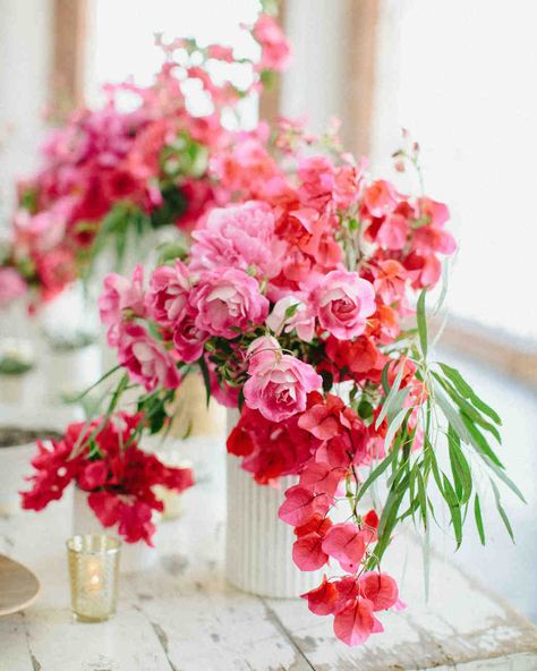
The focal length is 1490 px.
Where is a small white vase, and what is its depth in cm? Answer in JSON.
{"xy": [260, 536], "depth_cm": 128.8}
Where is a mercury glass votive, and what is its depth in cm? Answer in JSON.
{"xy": [93, 576], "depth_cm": 122.7}
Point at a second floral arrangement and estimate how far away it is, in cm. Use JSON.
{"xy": [315, 359], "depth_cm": 119.5}
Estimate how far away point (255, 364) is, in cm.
110.9
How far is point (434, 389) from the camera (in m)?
1.124
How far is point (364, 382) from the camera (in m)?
1.209
